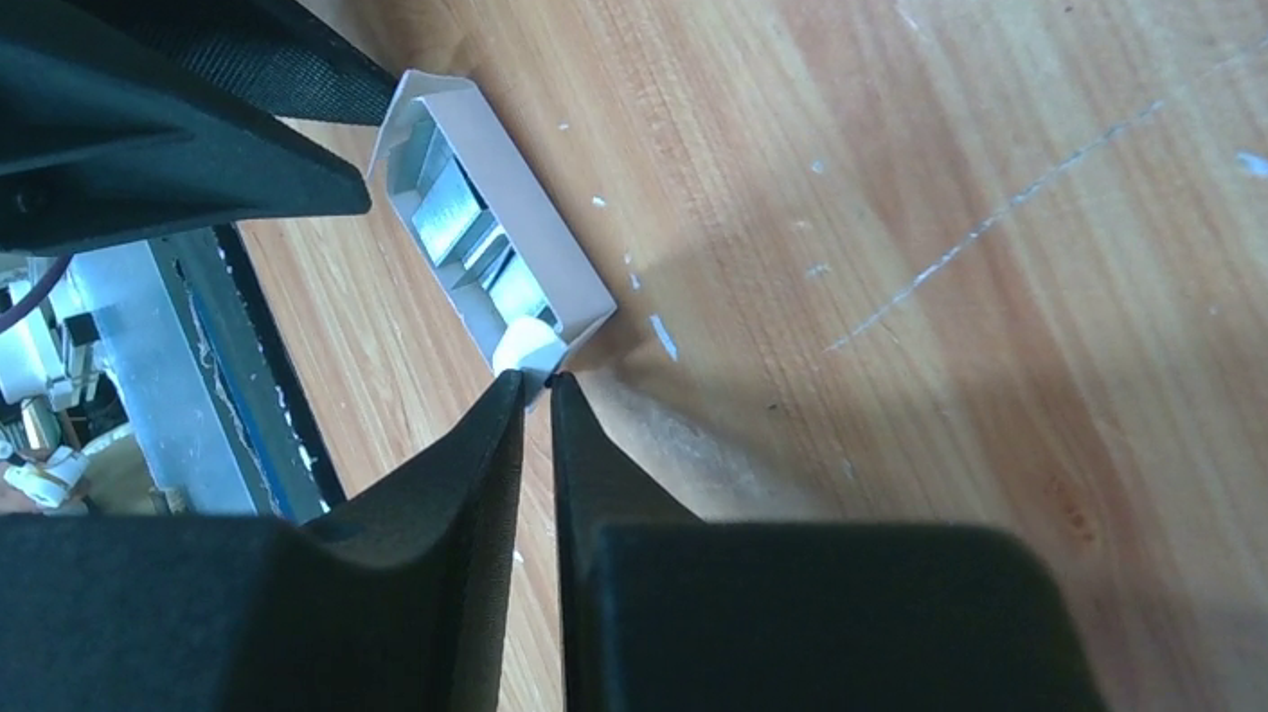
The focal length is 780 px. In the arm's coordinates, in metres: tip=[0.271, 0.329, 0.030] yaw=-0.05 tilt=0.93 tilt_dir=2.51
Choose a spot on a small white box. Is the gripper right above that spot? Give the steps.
Small white box: at (515, 272)
Going straight down, the gripper lands at: (582, 366)
Gap right in the image ~ -0.012 m
Gap up in the image ~ 0.018 m
Image right, in the arm's axes = (cos(yaw), sin(yaw)) = (cos(-0.05), sin(-0.05)) = (0.999, -0.050)
Image up, in the arm's axes = (-sin(yaw), cos(yaw)) = (0.050, 0.999)
Move = gap right * image right + gap up * image up = -0.012 * (0.999, -0.050) + 0.018 * (0.050, 0.999) = (-0.011, 0.019) m
Goal = tip + move = (0.271, 0.329) + (-0.011, 0.019) = (0.260, 0.348) m
Distance to move = sqrt((-0.011)**2 + 0.019**2) = 0.022 m
Lined up (within 0.02 m)? 0.022 >= 0.02, so no
